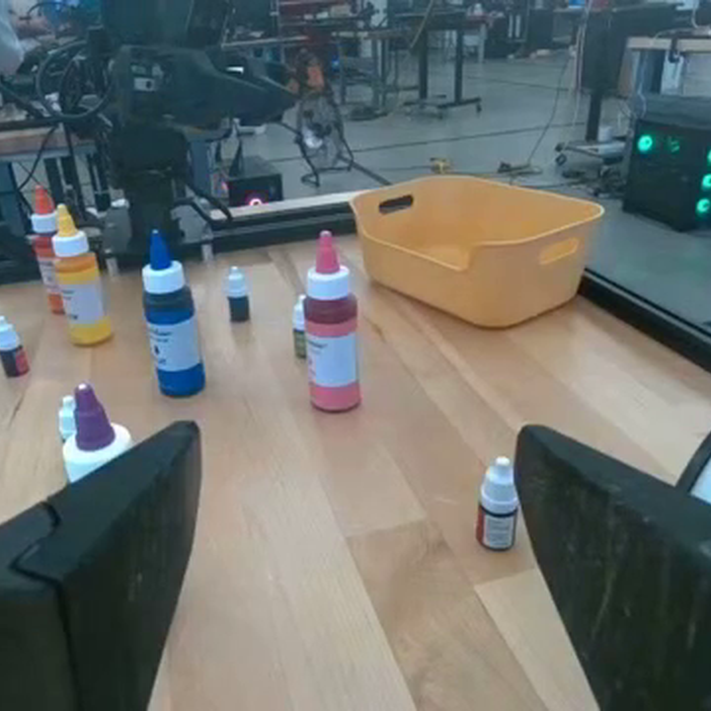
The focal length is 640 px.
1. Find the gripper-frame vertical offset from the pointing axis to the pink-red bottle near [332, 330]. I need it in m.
It's 0.073 m down.
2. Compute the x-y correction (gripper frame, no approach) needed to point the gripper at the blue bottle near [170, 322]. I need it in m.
Move the gripper 0.098 m left and 0.078 m down.
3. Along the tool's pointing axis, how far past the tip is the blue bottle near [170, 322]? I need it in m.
0.315 m along the approach axis.
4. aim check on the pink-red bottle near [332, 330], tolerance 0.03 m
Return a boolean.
false
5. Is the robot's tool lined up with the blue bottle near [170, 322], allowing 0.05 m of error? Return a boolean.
false
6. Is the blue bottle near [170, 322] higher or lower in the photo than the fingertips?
In the photo, the blue bottle near [170, 322] appears higher than the fingertips.
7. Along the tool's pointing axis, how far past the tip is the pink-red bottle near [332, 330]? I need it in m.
Around 0.284 m forward.
